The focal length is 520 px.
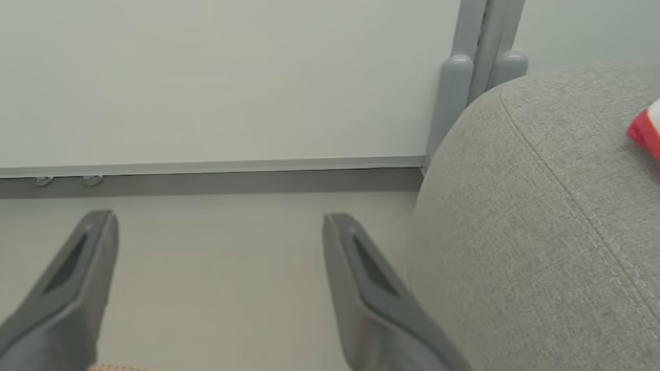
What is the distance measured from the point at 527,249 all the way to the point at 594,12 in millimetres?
484

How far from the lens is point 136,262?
70.9 cm

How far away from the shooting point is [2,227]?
74.8 cm

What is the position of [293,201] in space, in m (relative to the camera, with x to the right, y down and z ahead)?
(-0.058, 0.026, 0.834)

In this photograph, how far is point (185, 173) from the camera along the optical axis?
0.79 metres

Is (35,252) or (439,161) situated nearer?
(439,161)

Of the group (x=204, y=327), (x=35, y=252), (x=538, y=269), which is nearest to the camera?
(x=538, y=269)

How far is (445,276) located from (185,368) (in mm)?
325

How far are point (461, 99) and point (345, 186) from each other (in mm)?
221

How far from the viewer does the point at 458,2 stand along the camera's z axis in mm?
687

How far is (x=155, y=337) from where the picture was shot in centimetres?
61.4

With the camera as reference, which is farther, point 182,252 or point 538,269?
point 182,252

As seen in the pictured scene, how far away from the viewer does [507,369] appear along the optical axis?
0.34 meters

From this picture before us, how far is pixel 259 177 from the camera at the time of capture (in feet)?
2.89

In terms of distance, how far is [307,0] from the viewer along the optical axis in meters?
0.66

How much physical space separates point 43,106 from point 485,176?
1.987 feet

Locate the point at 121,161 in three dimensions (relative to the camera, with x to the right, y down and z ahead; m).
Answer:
(-0.324, -0.037, 0.766)

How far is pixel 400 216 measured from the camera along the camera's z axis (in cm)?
81.6

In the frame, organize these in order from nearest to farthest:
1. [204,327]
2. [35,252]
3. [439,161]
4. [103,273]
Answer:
[103,273] < [439,161] < [204,327] < [35,252]

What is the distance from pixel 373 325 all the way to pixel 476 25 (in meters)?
0.69

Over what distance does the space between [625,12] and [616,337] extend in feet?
1.85

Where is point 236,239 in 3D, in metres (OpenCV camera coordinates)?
(-0.137, 0.081, 0.760)
